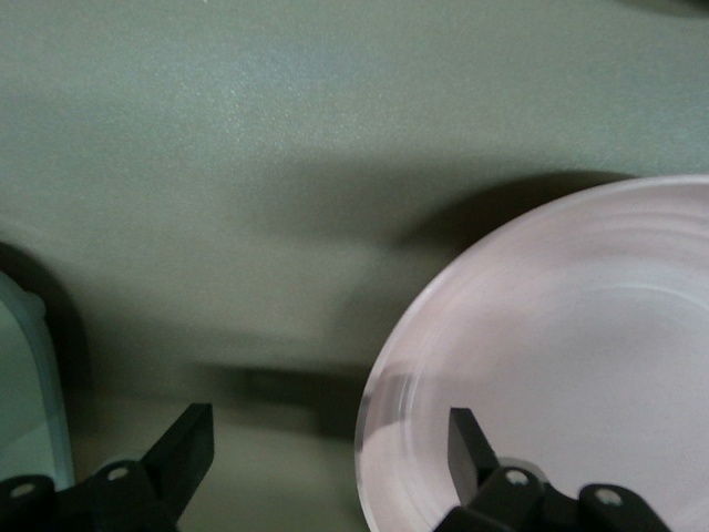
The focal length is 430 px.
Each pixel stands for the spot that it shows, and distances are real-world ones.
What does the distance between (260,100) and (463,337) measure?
112mm

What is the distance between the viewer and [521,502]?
9.7cm

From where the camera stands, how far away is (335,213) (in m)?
0.16

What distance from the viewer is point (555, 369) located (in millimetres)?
166

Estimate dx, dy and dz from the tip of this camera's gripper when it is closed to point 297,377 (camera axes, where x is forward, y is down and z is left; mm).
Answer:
(9, -19, 14)

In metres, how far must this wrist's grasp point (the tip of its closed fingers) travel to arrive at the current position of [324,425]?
0.01

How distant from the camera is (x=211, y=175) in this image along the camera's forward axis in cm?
15.4

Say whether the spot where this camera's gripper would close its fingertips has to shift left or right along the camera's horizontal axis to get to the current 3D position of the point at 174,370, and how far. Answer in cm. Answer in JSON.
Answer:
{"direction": "left", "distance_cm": 6.5}

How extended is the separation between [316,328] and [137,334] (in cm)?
7.2

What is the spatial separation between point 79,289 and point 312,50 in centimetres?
12.7

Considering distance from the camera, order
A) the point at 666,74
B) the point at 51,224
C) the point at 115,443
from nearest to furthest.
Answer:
1. the point at 666,74
2. the point at 51,224
3. the point at 115,443

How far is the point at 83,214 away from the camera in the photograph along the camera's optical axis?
0.16m

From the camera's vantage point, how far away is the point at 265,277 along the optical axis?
0.16 m

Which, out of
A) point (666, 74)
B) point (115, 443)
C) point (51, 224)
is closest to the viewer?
point (666, 74)

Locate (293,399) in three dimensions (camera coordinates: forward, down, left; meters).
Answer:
(0.176, 0.053, 0.027)

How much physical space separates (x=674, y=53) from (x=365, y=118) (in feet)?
0.33

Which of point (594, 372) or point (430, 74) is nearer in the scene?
point (430, 74)

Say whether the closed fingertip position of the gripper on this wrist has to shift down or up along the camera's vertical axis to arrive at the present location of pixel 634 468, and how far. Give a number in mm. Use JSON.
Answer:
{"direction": "down", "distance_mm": 19}

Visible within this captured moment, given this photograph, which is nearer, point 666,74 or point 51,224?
point 666,74

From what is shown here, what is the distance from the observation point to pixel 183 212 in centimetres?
15.8

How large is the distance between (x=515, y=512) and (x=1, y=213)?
19.7 centimetres

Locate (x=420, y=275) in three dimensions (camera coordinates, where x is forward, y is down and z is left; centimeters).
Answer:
(16.0, 0.2, -2.3)

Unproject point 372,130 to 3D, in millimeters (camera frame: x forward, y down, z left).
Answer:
(148, -48, -5)

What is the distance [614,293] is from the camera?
0.515 ft

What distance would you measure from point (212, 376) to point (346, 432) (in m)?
0.06

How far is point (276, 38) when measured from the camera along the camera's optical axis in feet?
0.47

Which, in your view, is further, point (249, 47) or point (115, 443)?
point (115, 443)
